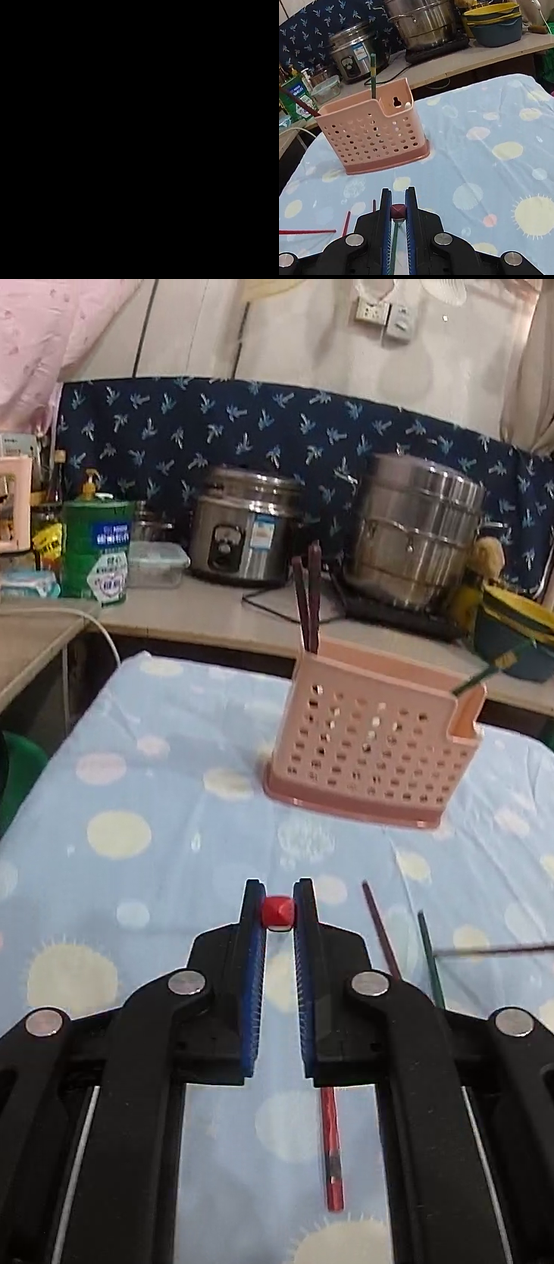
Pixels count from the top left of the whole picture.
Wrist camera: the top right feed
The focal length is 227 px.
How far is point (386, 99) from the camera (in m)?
0.433
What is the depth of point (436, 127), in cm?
50.0
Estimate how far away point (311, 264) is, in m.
0.067
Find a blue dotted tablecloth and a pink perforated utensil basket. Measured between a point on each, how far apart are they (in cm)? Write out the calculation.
Blue dotted tablecloth: at (525, 157), depth ≈ 32.2 cm
Pink perforated utensil basket: at (376, 132), depth ≈ 40.8 cm
Gap in the image plane ≈ 24.8 cm
Depth gap = 40.8 − 32.2 = 8.6 cm
Total distance = √(gap in the image plane² + depth gap²) = √(24.8² + 8.6²) = 26.2 cm
